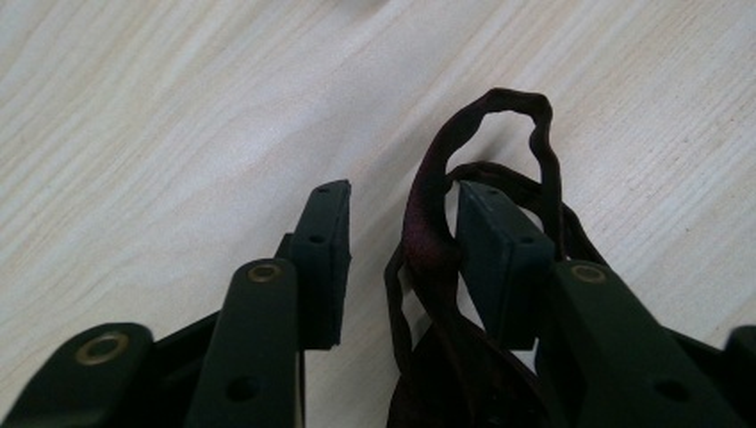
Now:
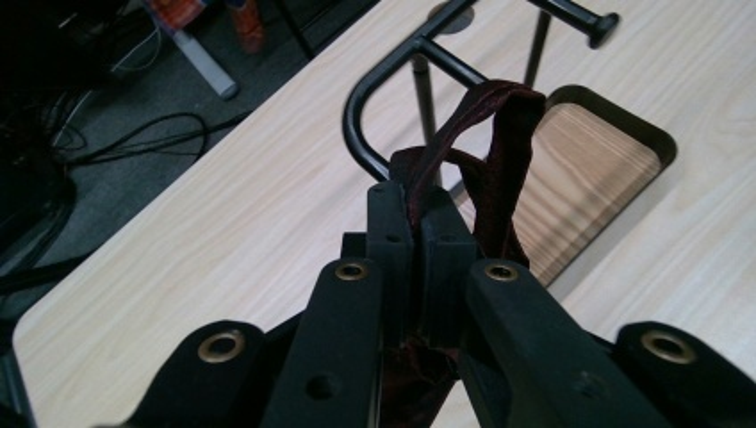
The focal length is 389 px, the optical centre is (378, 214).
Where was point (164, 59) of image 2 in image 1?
out of view
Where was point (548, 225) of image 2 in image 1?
out of view
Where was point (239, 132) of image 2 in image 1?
out of view
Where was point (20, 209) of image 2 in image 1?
out of view
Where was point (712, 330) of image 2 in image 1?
out of view
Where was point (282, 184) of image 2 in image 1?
out of view
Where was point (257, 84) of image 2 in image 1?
out of view
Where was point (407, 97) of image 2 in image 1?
out of view
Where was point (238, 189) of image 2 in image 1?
out of view
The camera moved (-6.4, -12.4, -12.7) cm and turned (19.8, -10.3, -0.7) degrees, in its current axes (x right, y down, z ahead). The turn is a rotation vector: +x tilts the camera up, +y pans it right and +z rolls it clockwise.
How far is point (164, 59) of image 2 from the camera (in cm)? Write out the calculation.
Match in image 1: out of view, so can't triangulate
Depth by eye ~ 149.2 cm
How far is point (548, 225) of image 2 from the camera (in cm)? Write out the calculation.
Match in image 1: out of view, so can't triangulate
Depth by eye ~ 29.2 cm
